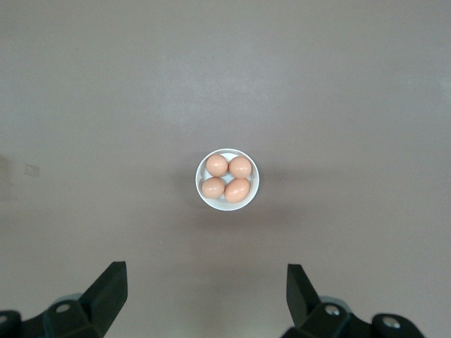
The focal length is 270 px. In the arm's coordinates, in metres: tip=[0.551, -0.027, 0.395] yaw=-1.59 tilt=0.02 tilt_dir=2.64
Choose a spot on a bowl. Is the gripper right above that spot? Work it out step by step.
Bowl: pixel (220, 203)
Spot straight below the gripper: (221, 176)
Error right in the picture ~ -0.003 m
Error up in the picture ~ -0.053 m
Picture right, in the arm's axes = (cos(yaw), sin(yaw)) = (cos(-1.59), sin(-1.59)) = (-0.019, -1.000)
Picture up, in the arm's axes = (-sin(yaw), cos(yaw)) = (1.000, -0.019)
Move = error right * picture right + error up * picture up = -0.003 * (-0.019, -1.000) + (-0.053) * (1.000, -0.019) = (-0.053, 0.004) m
Target = tip + move = (0.551, -0.027) + (-0.053, 0.004) = (0.498, -0.023) m
Length of the move = sqrt((-0.053)**2 + 0.004**2) = 0.053 m
Lined up (within 0.02 m)? 0.053 >= 0.02, so no
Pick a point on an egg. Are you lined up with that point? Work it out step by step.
Egg: pixel (237, 190)
Spot straight below the gripper: (221, 176)
Error right in the picture ~ 0.028 m
Error up in the picture ~ -0.021 m
Picture right, in the arm's axes = (cos(yaw), sin(yaw)) = (cos(-1.59), sin(-1.59)) = (-0.019, -1.000)
Picture up, in the arm's axes = (-sin(yaw), cos(yaw)) = (1.000, -0.019)
Move = error right * picture right + error up * picture up = 0.028 * (-0.019, -1.000) + (-0.021) * (1.000, -0.019) = (-0.022, -0.028) m
Target = tip + move = (0.551, -0.027) + (-0.022, -0.028) = (0.529, -0.055) m
Length of the move = sqrt((-0.022)**2 + (-0.028)**2) = 0.036 m
Lined up (within 0.02 m)? 0.036 >= 0.02, so no
